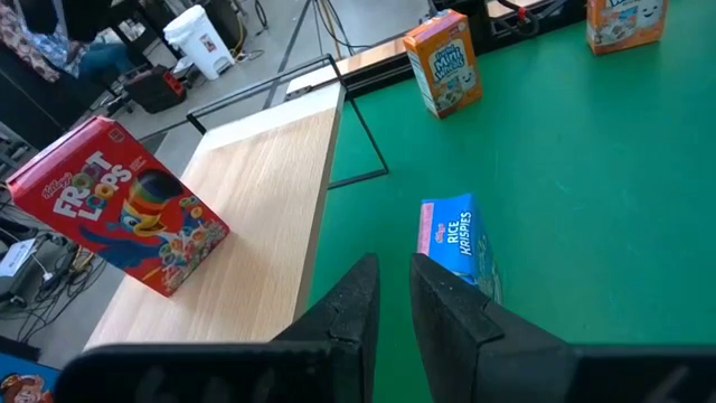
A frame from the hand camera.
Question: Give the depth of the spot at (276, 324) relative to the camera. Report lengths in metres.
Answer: 0.225 m

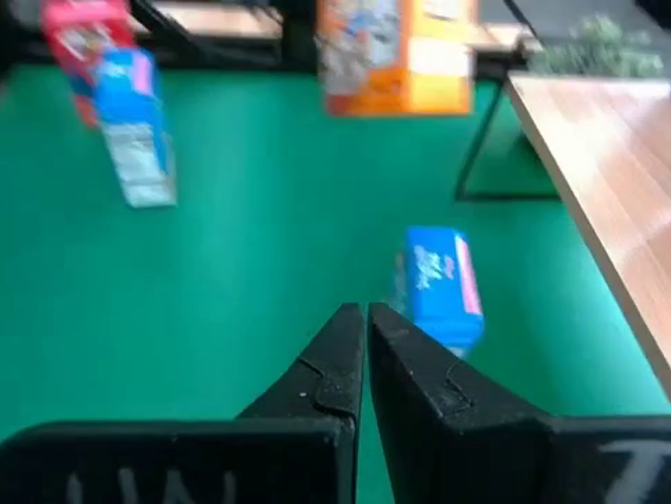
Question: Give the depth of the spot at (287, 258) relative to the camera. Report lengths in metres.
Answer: 0.422 m

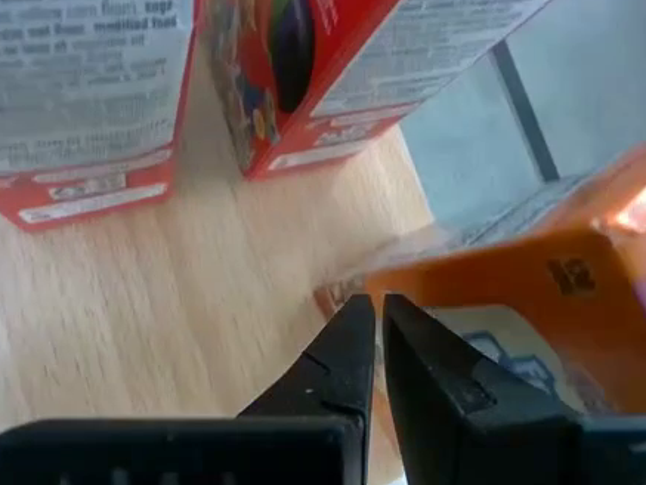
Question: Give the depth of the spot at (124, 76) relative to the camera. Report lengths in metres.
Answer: 0.070 m

